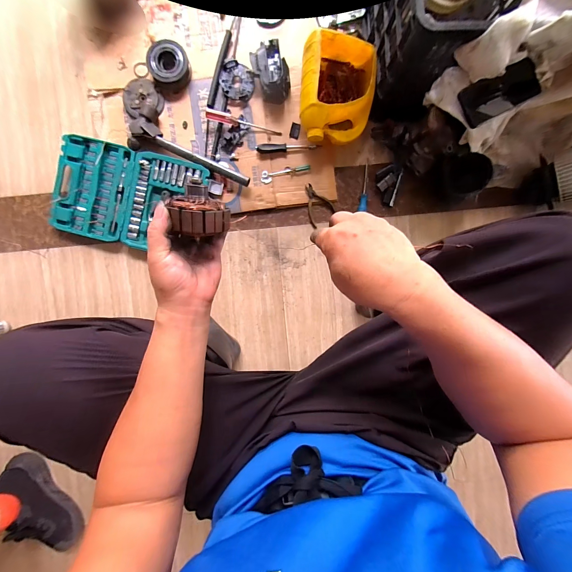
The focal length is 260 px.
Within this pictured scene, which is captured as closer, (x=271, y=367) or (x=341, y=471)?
(x=341, y=471)

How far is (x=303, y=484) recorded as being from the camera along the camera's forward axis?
0.285 metres

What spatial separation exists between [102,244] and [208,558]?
2.486 ft

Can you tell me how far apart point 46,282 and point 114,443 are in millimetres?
688

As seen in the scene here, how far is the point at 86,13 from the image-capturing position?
2.277 feet

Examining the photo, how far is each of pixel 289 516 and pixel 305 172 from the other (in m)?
0.707

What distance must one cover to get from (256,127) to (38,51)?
0.643m

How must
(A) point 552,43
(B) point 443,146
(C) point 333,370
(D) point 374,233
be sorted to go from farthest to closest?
(B) point 443,146 → (A) point 552,43 → (C) point 333,370 → (D) point 374,233

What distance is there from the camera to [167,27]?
705mm

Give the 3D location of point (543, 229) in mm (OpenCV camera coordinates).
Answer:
(268, -59, 270)

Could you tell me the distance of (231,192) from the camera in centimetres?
71.5

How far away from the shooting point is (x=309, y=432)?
1.122ft

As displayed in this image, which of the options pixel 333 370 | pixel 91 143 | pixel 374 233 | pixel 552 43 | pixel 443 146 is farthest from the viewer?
pixel 91 143

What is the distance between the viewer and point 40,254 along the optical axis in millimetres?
724

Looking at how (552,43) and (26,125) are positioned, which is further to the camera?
(26,125)

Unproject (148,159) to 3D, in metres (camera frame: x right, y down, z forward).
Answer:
(-0.361, -0.332, 0.683)

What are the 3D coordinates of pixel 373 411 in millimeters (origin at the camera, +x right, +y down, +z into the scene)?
(124, 177, 368)

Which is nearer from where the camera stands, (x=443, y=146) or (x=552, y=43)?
(x=552, y=43)

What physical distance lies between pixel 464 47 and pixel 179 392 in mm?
733

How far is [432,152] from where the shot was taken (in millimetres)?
642

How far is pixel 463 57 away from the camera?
484mm

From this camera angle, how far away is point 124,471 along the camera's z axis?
10.61 inches

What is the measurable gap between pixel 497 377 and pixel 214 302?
2.140 feet
